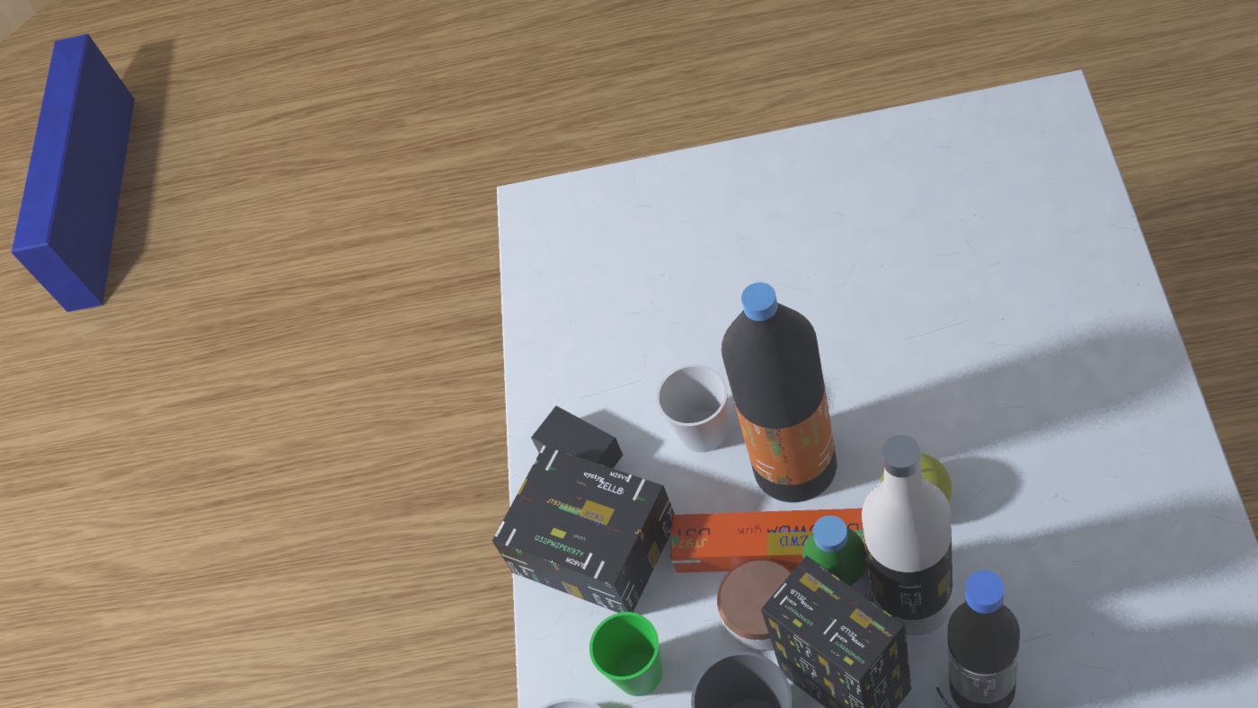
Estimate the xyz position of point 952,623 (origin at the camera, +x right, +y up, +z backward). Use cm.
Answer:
(27.5, -23.0, -119.4)

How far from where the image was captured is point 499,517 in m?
2.29

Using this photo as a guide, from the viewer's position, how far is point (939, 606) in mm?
1306

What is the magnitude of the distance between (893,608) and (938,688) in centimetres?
8.7

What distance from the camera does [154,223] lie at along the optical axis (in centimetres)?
280.8

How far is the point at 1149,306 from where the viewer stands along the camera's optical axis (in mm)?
1490

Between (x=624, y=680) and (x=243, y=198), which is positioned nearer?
(x=624, y=680)

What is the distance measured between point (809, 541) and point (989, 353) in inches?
13.73

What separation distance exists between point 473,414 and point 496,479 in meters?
0.14

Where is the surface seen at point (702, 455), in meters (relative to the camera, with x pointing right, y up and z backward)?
(0.078, -0.108, -1.501)

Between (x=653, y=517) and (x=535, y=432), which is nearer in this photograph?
(x=653, y=517)

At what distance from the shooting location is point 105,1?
10.586 ft

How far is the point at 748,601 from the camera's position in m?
1.36

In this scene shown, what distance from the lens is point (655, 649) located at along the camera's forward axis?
1313mm

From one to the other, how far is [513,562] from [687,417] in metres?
0.25

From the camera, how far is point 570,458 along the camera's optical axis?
143.7 cm

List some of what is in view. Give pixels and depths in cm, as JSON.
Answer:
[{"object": "bottle", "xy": [983, 646], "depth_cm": 116.6}, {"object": "cup", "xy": [627, 652], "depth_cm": 138.8}]

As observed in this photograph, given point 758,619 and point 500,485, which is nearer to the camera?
point 758,619
